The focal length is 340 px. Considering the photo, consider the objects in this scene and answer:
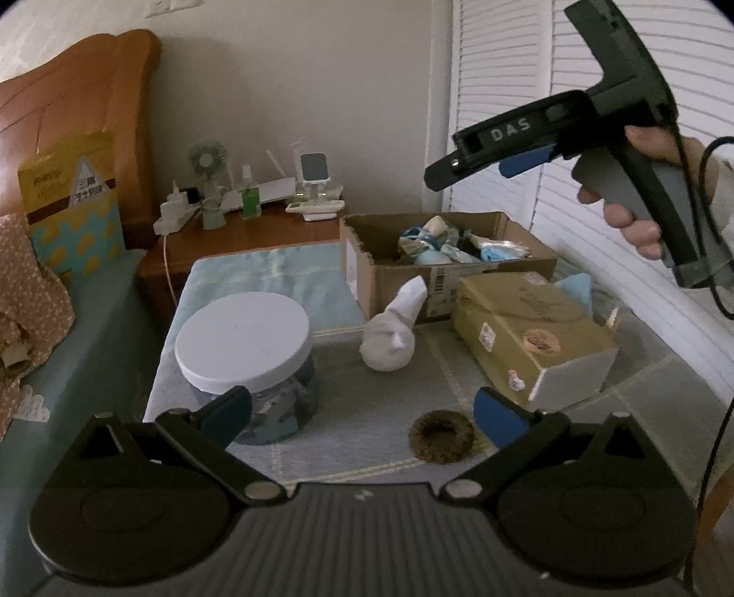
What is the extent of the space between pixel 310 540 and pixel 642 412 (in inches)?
12.98

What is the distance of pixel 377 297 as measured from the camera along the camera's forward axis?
0.314 meters

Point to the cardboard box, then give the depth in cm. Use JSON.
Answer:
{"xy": [390, 294], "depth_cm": 31.4}

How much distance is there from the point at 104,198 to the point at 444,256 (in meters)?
0.733

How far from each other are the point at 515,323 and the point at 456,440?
98mm

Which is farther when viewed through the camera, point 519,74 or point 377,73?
point 377,73

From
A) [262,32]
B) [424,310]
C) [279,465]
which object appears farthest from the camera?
[262,32]

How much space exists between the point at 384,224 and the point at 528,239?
18.4 cm

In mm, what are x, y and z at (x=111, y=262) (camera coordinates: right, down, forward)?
(-585, -107, 633)

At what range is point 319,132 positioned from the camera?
34.93 inches

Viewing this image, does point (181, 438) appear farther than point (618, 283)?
No

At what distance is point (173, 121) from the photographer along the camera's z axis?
750 mm

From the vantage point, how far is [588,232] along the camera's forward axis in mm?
450

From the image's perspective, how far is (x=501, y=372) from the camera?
25.4 centimetres

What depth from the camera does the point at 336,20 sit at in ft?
2.320

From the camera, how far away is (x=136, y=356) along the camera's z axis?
1.861ft

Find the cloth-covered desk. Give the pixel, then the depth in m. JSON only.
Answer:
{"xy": [390, 404], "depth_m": 0.261}

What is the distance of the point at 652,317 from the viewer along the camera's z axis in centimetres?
34.1

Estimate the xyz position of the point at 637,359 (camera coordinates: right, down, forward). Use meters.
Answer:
(0.304, 0.057, 0.286)
